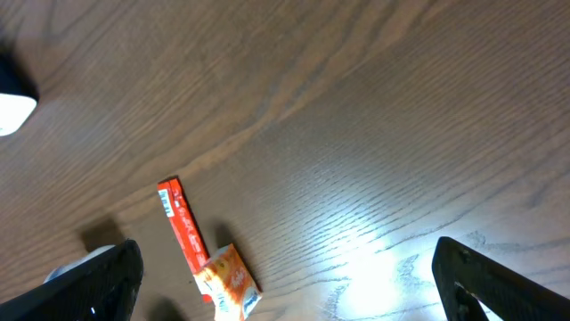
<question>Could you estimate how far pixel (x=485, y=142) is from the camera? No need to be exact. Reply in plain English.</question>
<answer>Seen from the camera, pixel (x=485, y=142) lies at a depth of 0.24 m.</answer>
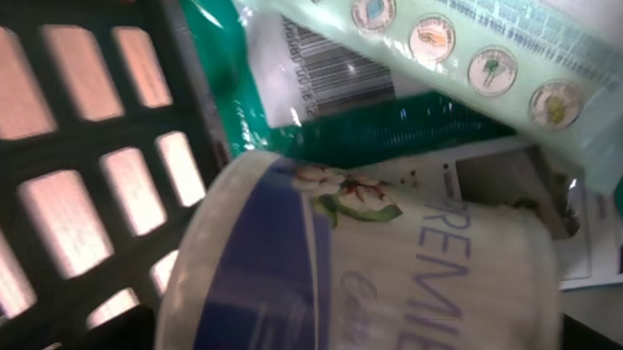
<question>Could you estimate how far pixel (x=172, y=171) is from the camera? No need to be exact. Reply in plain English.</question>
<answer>Seen from the camera, pixel (x=172, y=171) lies at a depth of 0.14 m.</answer>
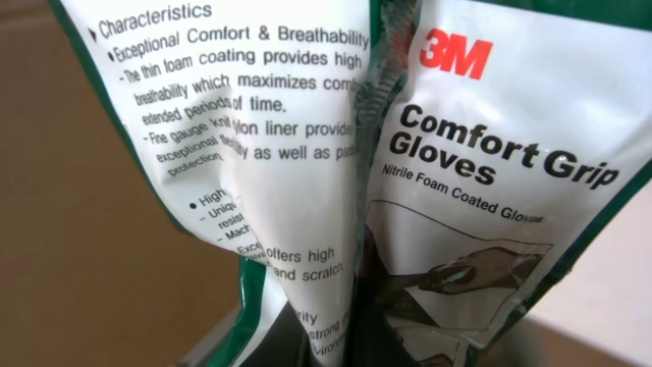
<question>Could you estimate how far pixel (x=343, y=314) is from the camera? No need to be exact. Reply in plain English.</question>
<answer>Seen from the camera, pixel (x=343, y=314) lies at a depth of 0.07 m.</answer>
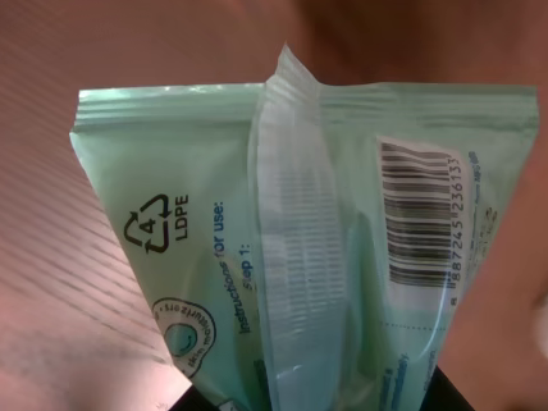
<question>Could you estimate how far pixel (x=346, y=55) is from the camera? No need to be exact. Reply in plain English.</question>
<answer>Seen from the camera, pixel (x=346, y=55) lies at a depth of 0.20 m.</answer>
